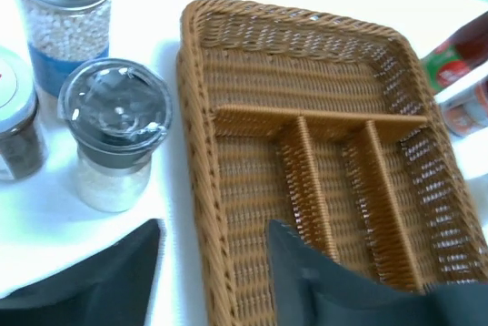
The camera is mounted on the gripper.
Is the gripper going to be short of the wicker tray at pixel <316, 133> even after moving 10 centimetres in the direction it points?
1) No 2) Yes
2
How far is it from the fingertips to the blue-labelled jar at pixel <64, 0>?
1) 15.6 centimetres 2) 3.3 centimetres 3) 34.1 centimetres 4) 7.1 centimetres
1
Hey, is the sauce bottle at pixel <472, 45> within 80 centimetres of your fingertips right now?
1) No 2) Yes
2
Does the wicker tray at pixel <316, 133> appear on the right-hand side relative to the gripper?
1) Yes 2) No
1
